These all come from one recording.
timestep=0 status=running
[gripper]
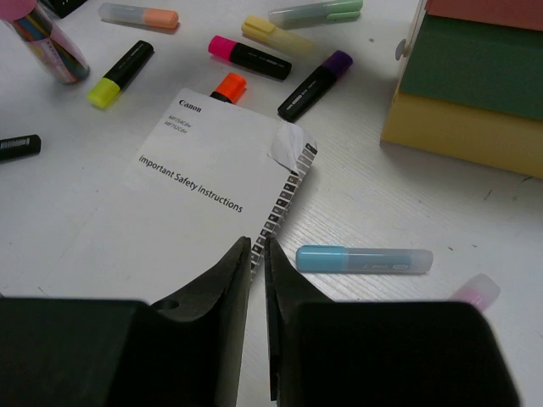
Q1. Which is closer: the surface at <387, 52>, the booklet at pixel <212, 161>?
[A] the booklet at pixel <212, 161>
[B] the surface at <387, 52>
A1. [A] the booklet at pixel <212, 161>

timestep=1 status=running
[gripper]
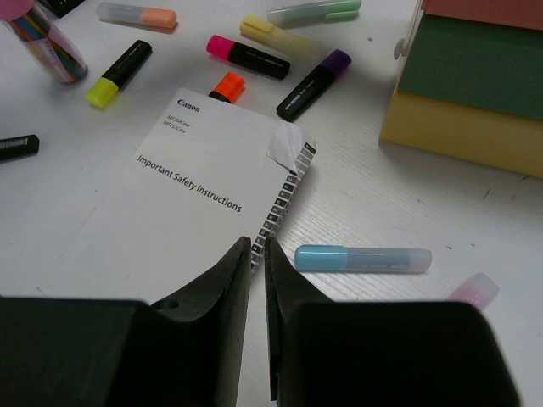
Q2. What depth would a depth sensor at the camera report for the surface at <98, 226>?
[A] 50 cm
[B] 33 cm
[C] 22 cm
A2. [B] 33 cm

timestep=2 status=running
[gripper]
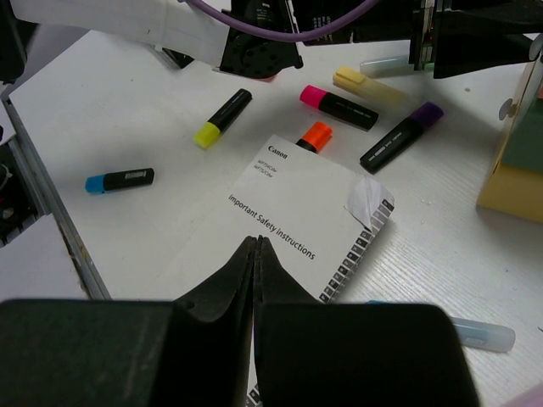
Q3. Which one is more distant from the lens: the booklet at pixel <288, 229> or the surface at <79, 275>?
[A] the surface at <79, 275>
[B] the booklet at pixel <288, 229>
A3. [A] the surface at <79, 275>

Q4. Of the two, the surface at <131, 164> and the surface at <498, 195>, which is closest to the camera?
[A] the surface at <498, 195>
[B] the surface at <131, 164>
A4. [A] the surface at <498, 195>

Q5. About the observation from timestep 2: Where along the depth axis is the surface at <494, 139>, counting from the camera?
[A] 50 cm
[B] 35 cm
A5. [B] 35 cm

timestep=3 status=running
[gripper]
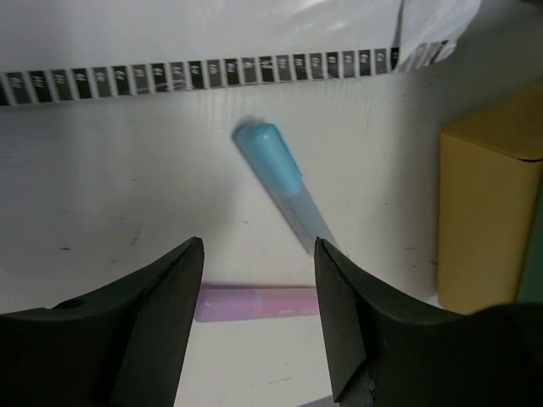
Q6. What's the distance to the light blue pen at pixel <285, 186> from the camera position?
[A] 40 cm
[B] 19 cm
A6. [B] 19 cm

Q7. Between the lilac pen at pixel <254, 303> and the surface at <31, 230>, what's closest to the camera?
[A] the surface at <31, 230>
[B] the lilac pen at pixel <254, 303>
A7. [A] the surface at <31, 230>

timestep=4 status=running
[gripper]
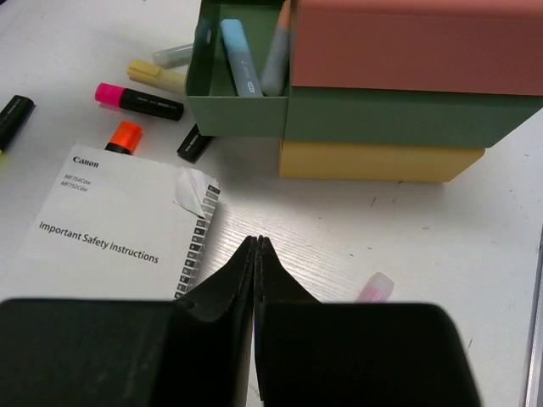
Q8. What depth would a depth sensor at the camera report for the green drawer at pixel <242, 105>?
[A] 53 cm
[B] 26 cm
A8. [B] 26 cm

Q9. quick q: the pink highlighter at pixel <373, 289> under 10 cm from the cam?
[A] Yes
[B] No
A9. [B] No

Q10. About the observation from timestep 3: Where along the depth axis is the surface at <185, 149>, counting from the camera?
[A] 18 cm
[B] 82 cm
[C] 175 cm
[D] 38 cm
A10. [A] 18 cm

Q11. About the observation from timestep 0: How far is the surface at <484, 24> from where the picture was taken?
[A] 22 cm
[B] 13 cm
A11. [A] 22 cm

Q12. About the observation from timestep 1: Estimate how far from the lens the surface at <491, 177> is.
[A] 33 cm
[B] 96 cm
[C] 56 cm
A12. [A] 33 cm

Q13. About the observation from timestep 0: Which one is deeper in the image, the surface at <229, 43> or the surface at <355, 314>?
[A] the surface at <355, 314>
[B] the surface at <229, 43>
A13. [B] the surface at <229, 43>

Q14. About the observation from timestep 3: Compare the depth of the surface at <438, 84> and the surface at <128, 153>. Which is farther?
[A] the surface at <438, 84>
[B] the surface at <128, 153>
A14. [A] the surface at <438, 84>

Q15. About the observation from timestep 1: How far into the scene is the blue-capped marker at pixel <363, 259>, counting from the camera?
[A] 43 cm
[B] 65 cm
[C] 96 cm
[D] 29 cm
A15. [D] 29 cm

